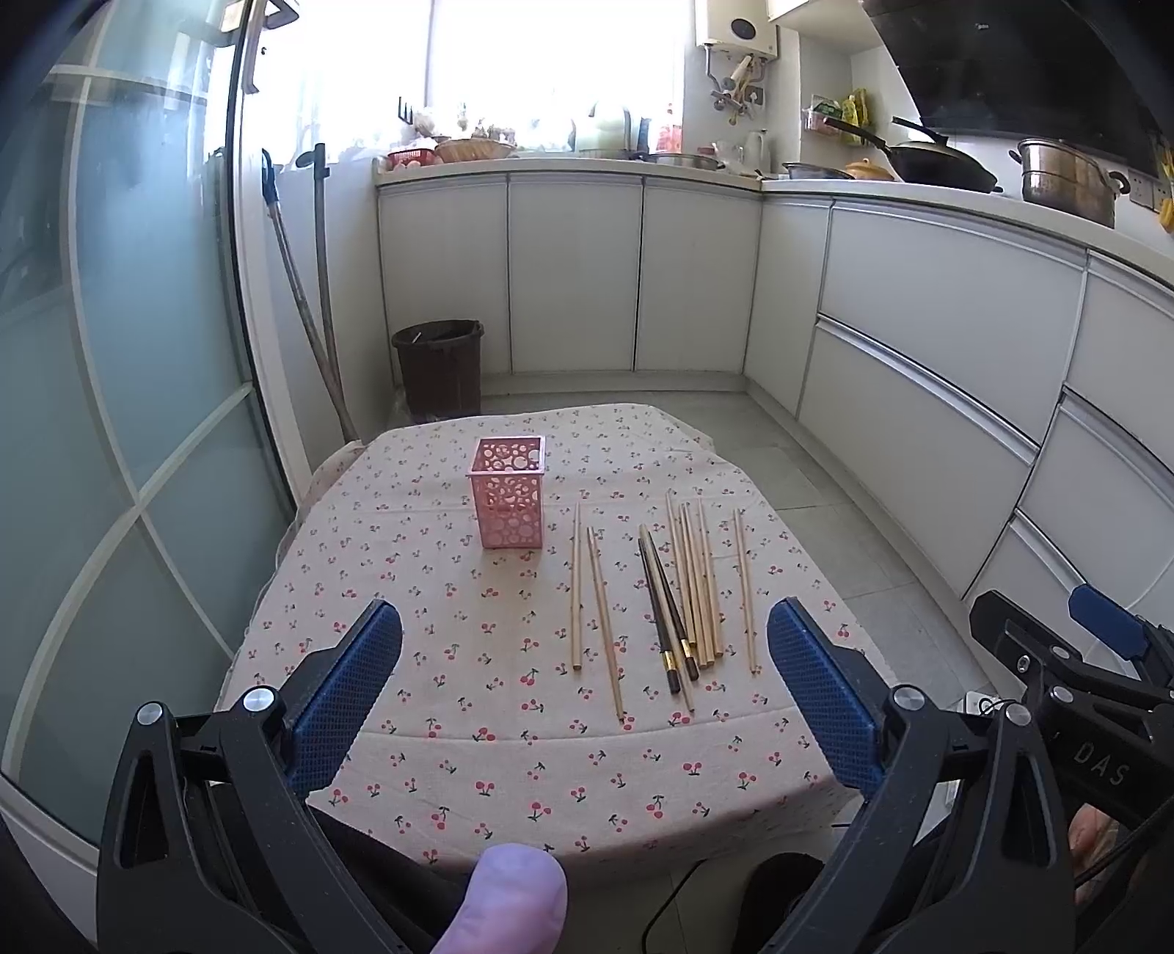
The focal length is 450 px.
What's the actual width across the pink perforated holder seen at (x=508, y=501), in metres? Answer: approx. 0.071 metres
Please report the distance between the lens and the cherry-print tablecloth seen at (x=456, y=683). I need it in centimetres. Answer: approx. 34.1 centimetres
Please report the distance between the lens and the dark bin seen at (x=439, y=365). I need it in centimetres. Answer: approx. 110.9 centimetres
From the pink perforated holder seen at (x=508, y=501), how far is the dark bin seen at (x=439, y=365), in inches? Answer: approx. 30.9 inches
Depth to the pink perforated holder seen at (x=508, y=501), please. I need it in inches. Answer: approx. 18.0 inches
